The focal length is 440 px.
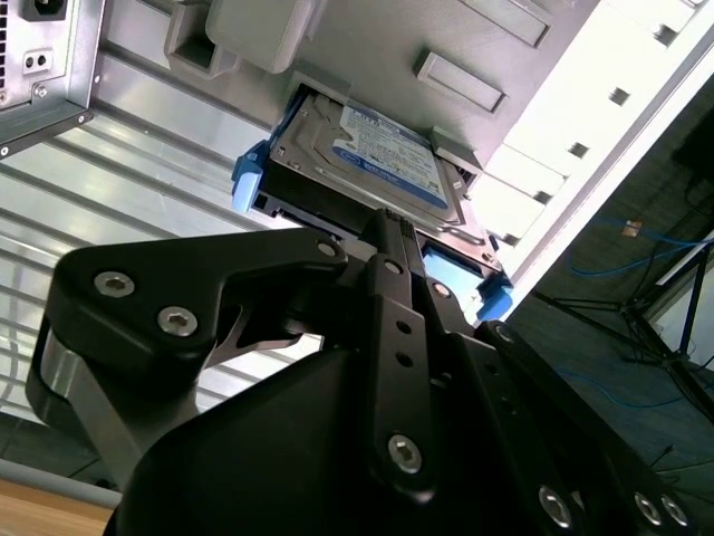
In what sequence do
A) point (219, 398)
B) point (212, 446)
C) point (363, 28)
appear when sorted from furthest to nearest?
1. point (219, 398)
2. point (363, 28)
3. point (212, 446)

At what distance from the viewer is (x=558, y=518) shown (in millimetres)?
64

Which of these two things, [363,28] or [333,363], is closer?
[333,363]

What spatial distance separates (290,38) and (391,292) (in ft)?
0.31

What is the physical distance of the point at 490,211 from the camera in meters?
0.33

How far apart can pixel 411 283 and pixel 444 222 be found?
6.7cm

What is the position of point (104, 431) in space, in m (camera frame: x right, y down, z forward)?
(-0.041, 0.027, 0.071)

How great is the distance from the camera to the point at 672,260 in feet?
4.00

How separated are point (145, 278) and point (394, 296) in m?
0.06

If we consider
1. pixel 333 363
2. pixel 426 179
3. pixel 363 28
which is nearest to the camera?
pixel 333 363

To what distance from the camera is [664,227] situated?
3.878 ft

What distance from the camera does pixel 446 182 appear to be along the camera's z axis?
0.764 feet

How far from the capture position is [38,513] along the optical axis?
73.5 centimetres

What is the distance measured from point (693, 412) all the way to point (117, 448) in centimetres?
205.4

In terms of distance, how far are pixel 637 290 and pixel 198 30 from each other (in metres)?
1.39

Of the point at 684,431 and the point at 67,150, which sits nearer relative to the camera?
the point at 67,150

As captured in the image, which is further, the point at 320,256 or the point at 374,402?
the point at 320,256

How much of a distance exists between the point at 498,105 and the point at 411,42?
0.07m

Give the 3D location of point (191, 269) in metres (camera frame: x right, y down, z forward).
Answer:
(-0.032, 0.001, 0.086)

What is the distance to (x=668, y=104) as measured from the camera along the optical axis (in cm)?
28.6

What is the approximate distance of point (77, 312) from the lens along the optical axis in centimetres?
6.9

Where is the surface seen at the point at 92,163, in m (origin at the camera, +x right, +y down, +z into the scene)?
(-0.194, -0.075, 0.322)

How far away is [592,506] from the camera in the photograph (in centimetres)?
8.2
